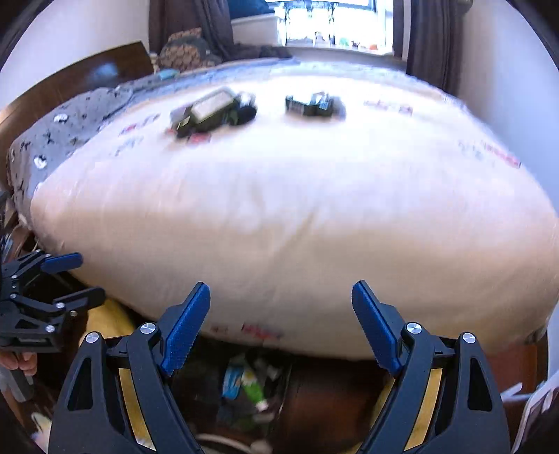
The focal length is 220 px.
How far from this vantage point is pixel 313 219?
0.16 metres

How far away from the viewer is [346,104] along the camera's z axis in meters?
0.33

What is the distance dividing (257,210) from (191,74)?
146.5 centimetres

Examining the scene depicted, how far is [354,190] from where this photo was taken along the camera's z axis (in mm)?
169

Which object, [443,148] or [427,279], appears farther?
[443,148]

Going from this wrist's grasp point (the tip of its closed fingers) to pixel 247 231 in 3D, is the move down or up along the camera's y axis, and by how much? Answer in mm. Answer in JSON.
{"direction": "up", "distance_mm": 36}

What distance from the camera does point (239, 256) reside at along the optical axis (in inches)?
6.38

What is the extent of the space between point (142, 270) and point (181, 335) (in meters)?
0.16

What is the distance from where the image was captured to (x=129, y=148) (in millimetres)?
295

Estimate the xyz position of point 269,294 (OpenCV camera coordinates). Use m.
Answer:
(-0.007, 0.050, 0.164)

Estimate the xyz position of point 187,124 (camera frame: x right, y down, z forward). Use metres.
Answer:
(-0.132, -0.153, 0.265)

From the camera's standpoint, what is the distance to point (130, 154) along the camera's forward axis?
273mm

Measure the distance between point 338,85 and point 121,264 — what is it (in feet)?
1.97

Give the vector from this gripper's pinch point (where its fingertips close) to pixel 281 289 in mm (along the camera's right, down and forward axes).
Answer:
(1, 8, 30)

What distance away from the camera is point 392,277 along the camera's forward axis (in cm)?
13.9

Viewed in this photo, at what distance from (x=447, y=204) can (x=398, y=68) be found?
1.77 meters

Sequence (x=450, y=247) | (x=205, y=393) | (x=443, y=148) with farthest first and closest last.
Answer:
(x=205, y=393), (x=443, y=148), (x=450, y=247)

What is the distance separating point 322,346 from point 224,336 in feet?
0.48

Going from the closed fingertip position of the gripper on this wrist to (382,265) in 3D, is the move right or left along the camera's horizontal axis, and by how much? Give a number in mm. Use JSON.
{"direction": "right", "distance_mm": 73}

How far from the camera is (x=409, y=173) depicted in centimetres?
18.0

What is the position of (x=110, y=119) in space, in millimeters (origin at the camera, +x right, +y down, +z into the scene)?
(-714, -468, 615)

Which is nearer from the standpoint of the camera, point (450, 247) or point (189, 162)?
point (450, 247)

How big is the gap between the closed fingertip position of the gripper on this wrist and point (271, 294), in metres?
0.04

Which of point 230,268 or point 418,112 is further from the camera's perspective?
point 418,112

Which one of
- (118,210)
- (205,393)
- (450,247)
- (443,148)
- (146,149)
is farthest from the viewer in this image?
(205,393)

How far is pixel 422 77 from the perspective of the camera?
102.3 cm

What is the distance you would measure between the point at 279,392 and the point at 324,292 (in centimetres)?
41.2
